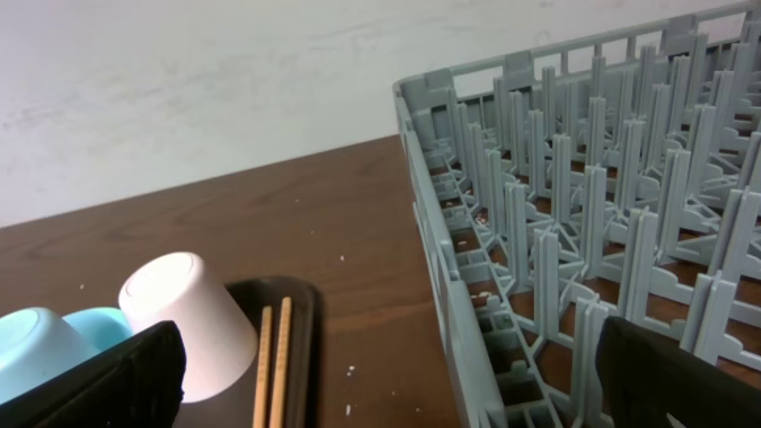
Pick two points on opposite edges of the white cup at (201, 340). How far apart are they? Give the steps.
Actual size ≈ 10.2 cm
Edges: (146, 264), (233, 383)
Size in the image = √((233 − 146)² + (383 − 264)²) = 147 px
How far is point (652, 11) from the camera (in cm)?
56.9
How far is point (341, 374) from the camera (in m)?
0.289
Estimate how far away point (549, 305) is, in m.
0.262
